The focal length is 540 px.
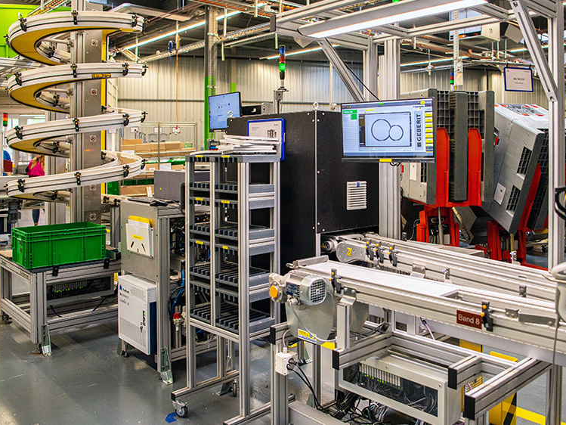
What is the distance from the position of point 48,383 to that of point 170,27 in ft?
30.7

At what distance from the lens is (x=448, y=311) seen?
206cm

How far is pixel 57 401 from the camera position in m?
3.59

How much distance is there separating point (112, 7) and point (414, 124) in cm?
740

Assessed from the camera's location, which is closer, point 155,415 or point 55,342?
point 155,415

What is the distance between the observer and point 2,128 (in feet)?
38.9

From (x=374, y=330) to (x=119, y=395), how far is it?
6.49 feet

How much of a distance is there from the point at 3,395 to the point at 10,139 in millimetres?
2188

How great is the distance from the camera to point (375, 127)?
328 cm

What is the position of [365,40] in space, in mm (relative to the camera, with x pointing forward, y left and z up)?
(3982, -615, 1282)

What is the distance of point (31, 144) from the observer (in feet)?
16.9

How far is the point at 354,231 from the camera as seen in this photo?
377 centimetres

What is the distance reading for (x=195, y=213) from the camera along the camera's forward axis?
3.97 meters

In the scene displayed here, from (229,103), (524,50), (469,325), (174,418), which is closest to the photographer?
(469,325)

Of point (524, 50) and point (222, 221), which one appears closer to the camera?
point (222, 221)

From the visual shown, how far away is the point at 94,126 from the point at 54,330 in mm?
1710

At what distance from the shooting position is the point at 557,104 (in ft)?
9.94

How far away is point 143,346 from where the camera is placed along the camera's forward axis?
3.91 meters

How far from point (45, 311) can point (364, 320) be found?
120 inches

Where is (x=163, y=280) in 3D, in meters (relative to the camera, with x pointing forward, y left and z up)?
(3.84, 0.83, -0.47)

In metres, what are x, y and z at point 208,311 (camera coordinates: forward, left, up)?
(3.55, 0.48, -0.64)

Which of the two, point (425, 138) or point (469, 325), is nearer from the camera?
point (469, 325)

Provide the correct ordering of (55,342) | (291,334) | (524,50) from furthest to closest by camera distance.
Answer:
(524,50)
(55,342)
(291,334)
